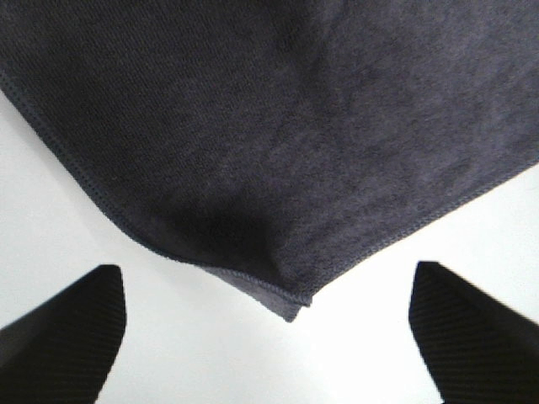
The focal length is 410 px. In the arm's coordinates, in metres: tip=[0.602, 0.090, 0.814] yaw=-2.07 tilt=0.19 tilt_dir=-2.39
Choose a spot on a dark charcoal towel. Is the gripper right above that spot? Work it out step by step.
Dark charcoal towel: at (266, 142)
Going straight down, the gripper lands at: (235, 184)
Gap right in the picture ≈ 0.013 m
Gap up in the picture ≈ 0.020 m
Picture right, in the arm's axes = (cos(yaw), sin(yaw)) = (cos(-2.07), sin(-2.07)) = (-0.479, -0.878)
Picture up, in the arm's axes = (-sin(yaw), cos(yaw)) = (0.878, -0.479)
Move = gap right * picture right + gap up * picture up = 0.013 * (-0.479, -0.878) + 0.020 * (0.878, -0.479) = (0.011, -0.021) m
New position = tip + move = (0.602, 0.090) + (0.011, -0.021) = (0.613, 0.069) m
Distance to move = sqrt(0.011^2 + (-0.021)^2) = 0.024 m
Lined up (within 0.02 m)? 0.024 >= 0.02, so no
